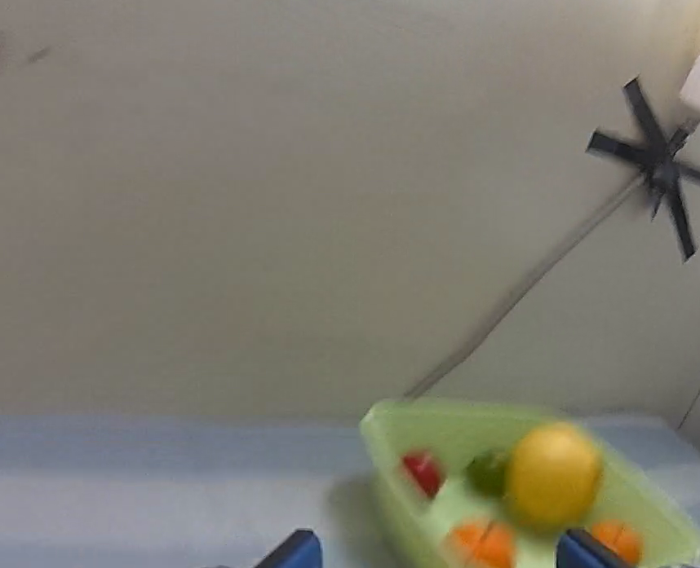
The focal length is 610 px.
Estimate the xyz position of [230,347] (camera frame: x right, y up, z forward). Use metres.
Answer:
(-0.081, -0.041, 0.404)

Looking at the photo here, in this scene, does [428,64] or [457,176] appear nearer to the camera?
[428,64]

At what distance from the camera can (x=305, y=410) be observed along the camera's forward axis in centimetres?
44.6

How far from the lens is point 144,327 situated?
1.230ft

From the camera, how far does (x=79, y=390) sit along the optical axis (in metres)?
0.370

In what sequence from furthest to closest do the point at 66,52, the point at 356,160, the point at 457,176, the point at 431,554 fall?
the point at 457,176 → the point at 356,160 → the point at 66,52 → the point at 431,554

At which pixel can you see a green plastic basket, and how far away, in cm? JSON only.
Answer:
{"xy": [667, 530], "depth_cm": 31.2}

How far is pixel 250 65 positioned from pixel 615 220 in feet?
1.066

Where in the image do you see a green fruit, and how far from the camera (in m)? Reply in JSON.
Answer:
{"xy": [485, 471], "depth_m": 0.384}

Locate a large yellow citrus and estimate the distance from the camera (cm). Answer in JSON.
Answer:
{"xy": [553, 477], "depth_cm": 34.3}

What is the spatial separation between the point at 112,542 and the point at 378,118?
0.289 metres

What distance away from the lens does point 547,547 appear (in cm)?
35.0

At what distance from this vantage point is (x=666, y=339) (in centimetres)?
57.8

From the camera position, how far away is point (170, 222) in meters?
0.356

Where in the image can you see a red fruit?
[423,471]

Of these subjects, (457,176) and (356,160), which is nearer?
(356,160)

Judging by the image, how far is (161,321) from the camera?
0.378 meters

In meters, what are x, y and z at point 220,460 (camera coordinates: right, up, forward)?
(-0.085, -0.109, 0.370)

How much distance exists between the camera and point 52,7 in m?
0.279

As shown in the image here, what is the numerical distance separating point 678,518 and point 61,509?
364 mm

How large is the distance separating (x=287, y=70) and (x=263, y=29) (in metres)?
0.030
